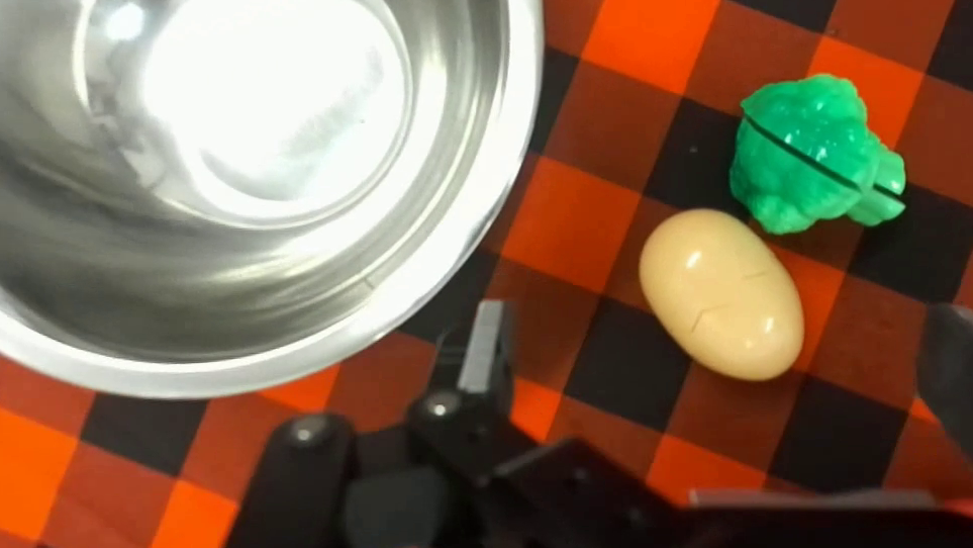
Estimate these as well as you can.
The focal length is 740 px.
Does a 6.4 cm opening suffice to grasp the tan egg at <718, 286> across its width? Yes
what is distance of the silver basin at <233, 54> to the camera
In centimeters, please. Estimated at 27.9 cm.
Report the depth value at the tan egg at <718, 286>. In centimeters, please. About 24.2 cm.
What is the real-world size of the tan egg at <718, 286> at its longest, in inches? About 2.5 in.
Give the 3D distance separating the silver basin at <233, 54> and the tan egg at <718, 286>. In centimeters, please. Around 19.8 cm, point to point.
